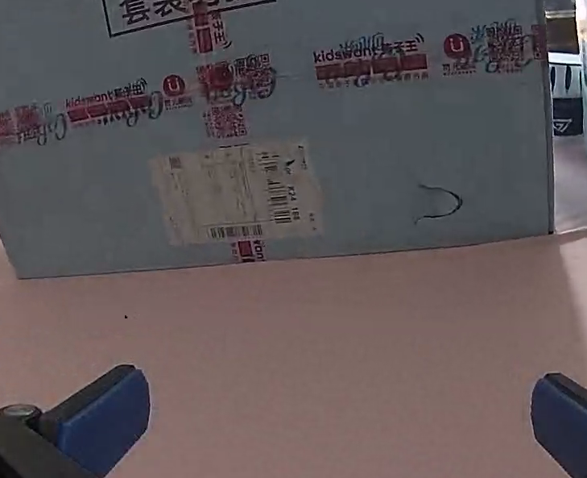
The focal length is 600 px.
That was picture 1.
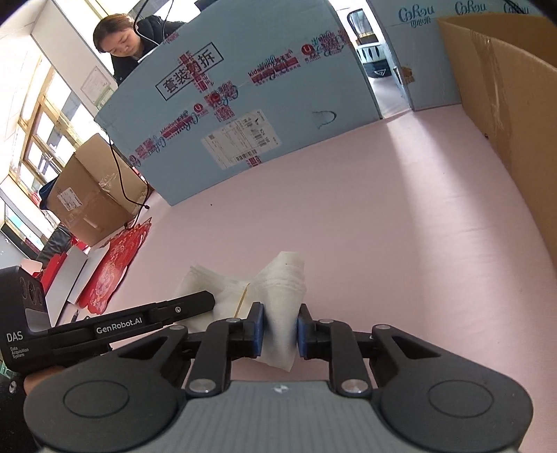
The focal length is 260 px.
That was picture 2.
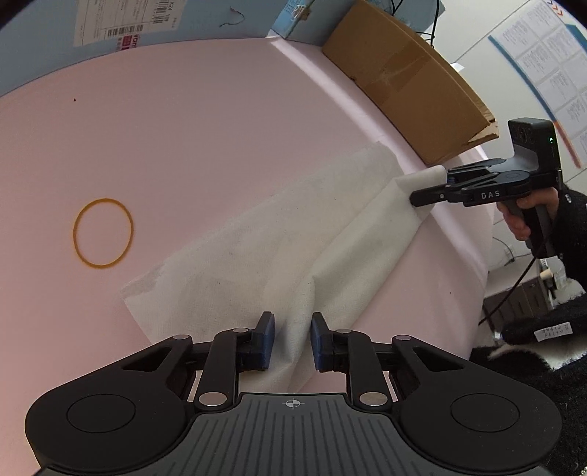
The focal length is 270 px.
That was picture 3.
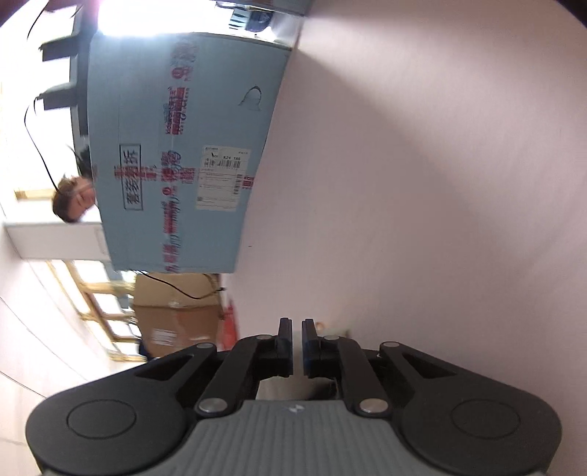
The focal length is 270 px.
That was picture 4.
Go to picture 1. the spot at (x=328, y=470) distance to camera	26.9 cm
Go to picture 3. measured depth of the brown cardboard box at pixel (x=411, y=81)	34.9 cm
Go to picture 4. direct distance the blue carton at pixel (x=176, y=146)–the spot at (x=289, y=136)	18.4 cm
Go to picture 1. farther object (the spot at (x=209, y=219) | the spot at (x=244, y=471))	the spot at (x=209, y=219)
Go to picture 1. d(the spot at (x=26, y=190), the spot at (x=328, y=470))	37.0 cm
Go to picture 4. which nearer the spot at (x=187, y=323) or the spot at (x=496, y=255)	the spot at (x=496, y=255)
